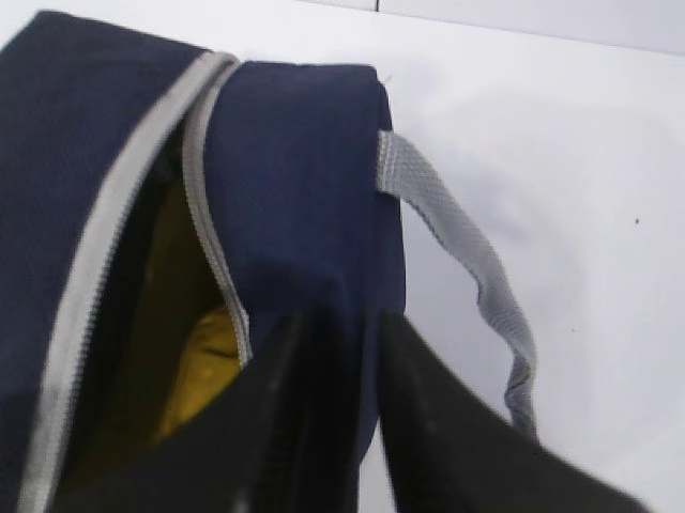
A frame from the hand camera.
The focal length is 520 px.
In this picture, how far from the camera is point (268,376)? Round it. 0.09m
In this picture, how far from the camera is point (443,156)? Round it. 0.42m
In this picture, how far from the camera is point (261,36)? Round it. 0.49m
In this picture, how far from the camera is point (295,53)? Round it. 0.48m
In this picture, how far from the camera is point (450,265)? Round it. 0.37m
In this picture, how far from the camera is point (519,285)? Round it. 0.37m
